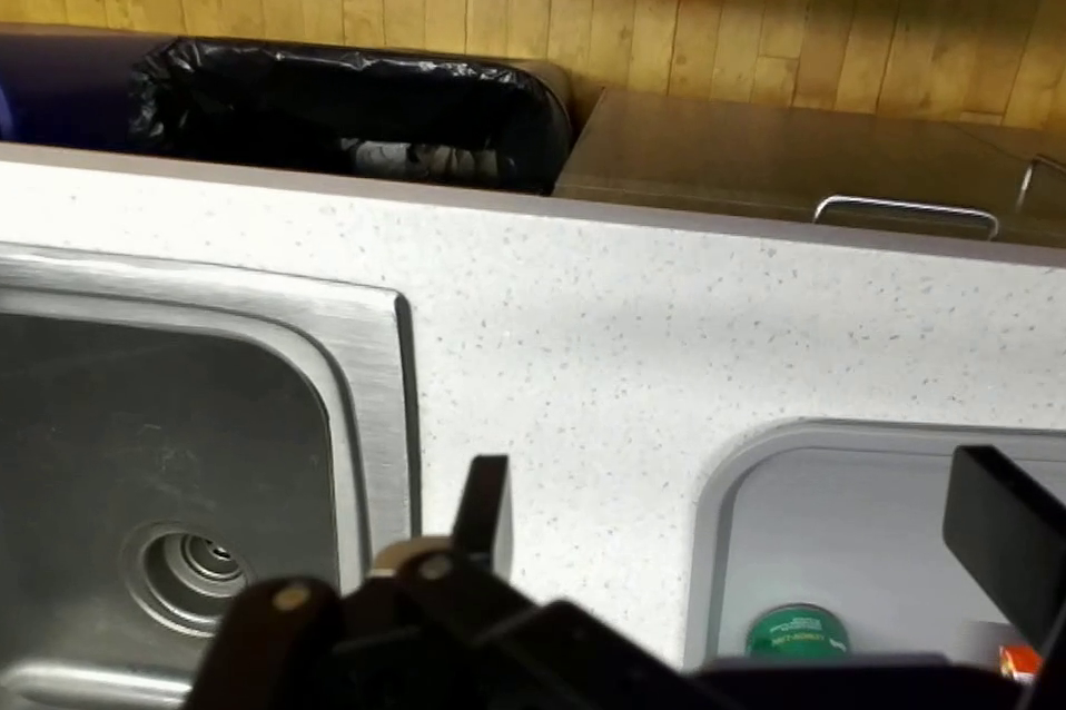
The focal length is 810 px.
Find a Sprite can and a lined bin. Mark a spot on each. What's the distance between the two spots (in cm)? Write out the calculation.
Sprite can: at (797, 631), depth ≈ 43.8 cm
Lined bin: at (348, 107), depth ≈ 72.8 cm
Difference across the image ≈ 50.2 cm
Depth difference = 72.8 - 43.8 = 29.0 cm
Total distance = sqrt(difference across the image^2 + depth difference^2) = sqrt(50.2^2 + 29.0^2) = 58.0 cm
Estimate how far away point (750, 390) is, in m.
0.40
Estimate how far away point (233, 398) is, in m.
0.58
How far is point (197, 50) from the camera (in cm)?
69.7
